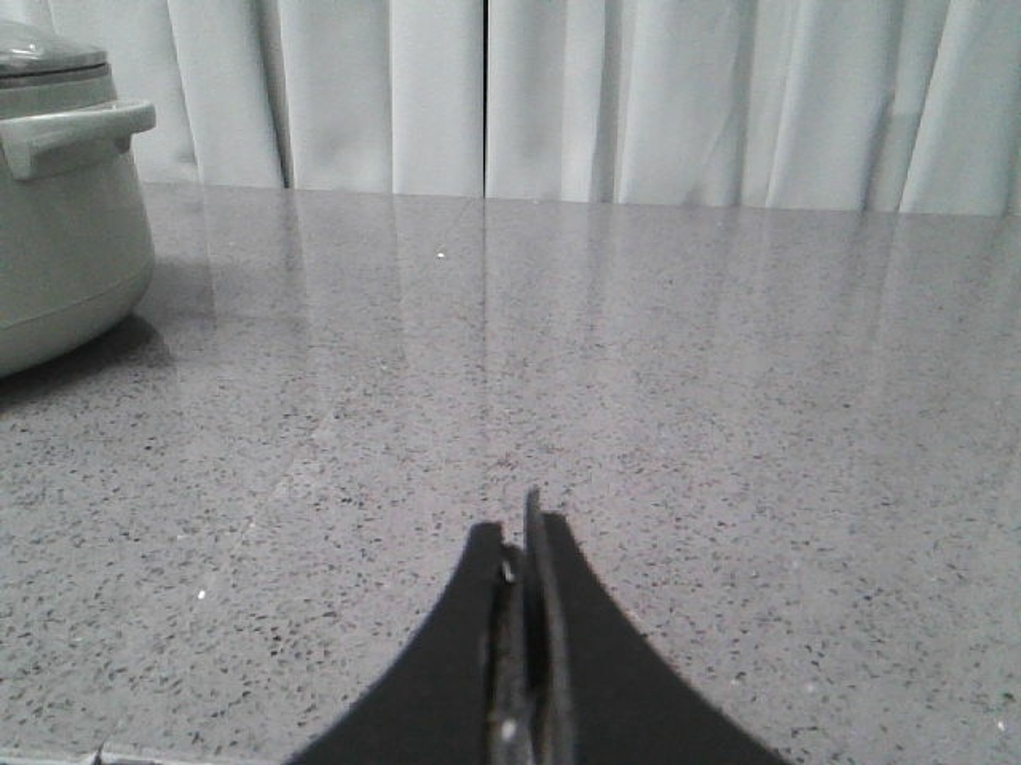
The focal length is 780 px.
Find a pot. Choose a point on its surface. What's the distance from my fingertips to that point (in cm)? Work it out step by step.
Where the fingertips would meet: at (525, 579), depth: about 11.7 cm
Pot: at (75, 243), depth: about 36.2 cm
Ahead = object depth - fingertip depth = 36.2 - 11.7 = 24.5 cm
Right of the fingertips: about -19.9 cm
Down from the fingertips: about -8.7 cm
Straight-line distance = sqrt(ahead^2 + right^2 + down^2) = sqrt(24.5^2 + (-19.9)^2 + (-8.7)^2) = 32.7 cm
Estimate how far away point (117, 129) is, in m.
0.338
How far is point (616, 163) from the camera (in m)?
0.743
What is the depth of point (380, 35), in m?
0.717
